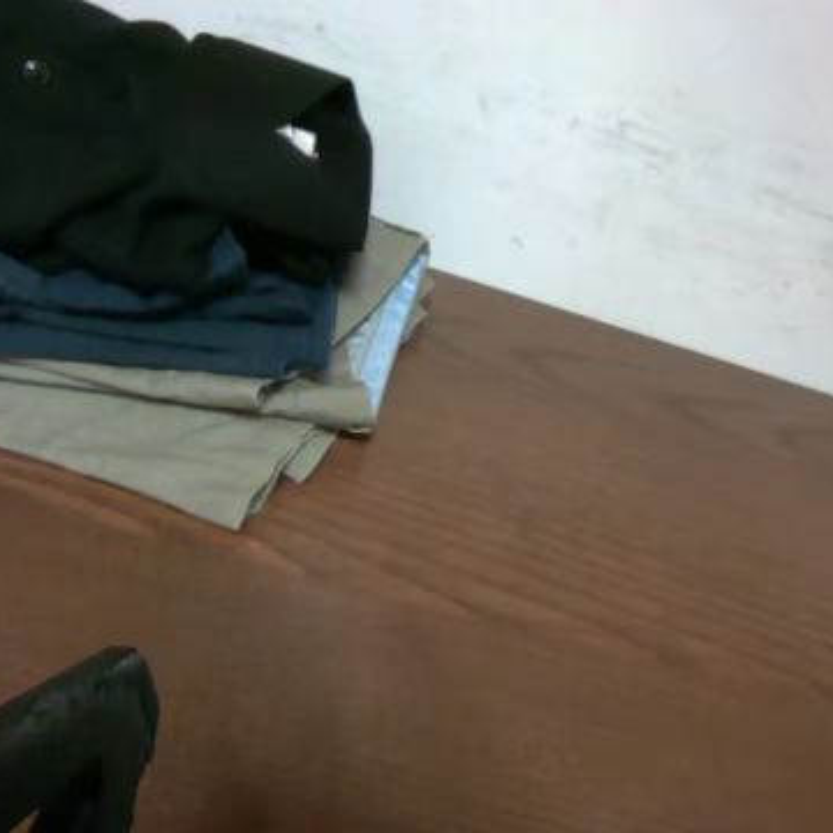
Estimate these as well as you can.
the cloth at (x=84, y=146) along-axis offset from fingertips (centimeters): 29.7
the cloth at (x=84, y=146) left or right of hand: left
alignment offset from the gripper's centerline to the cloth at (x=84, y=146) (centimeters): left by 20.2 and up by 3.2
